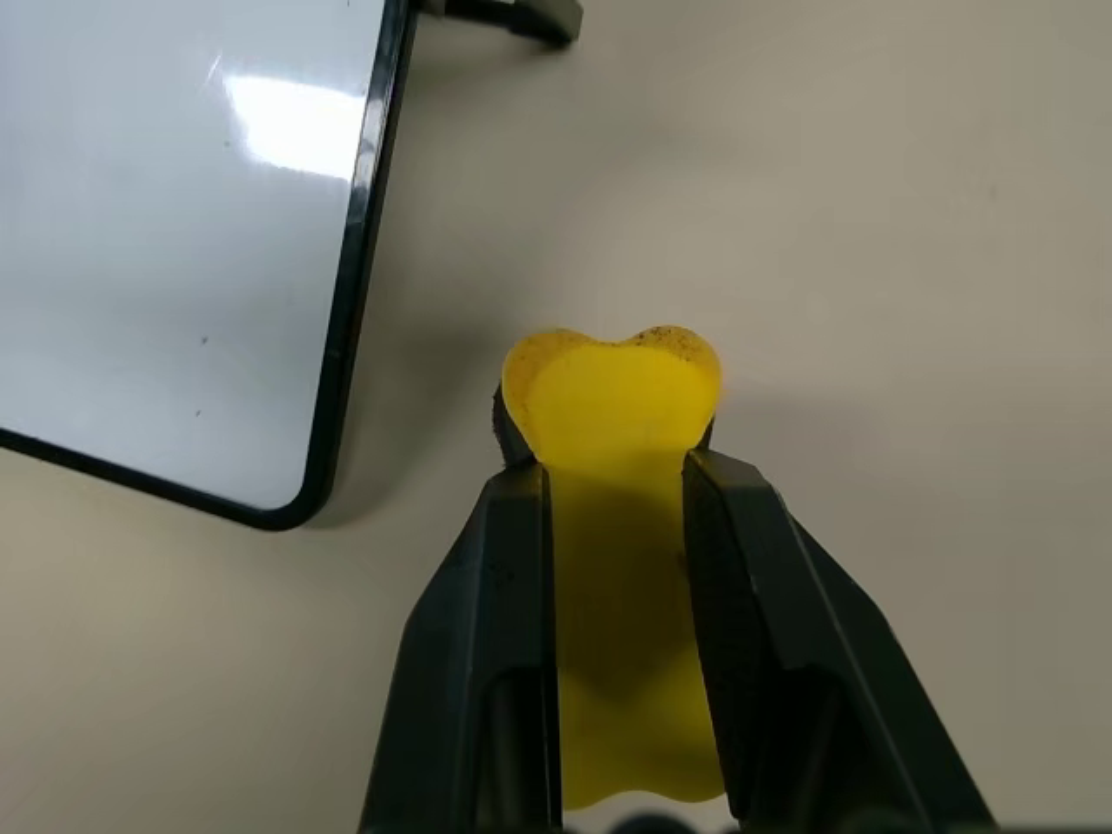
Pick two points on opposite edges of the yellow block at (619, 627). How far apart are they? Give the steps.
Actual size ≈ 6.0 cm
Edge pixels: (610, 343), (625, 789)
Apparent size = √((625 − 610)² + (789 − 343)²) = 446 px
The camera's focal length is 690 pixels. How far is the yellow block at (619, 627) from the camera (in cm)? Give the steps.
Distance = focal length × actual size / apparent size = 690 × 6.0 / 446 = 9.3 cm
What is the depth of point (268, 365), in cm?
12.6
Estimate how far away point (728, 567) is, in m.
0.075
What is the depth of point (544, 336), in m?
0.104
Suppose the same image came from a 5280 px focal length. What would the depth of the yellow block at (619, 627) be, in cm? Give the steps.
Distance = focal length × actual size / apparent size = 5280 × 6.0 / 446 = 71.0 cm
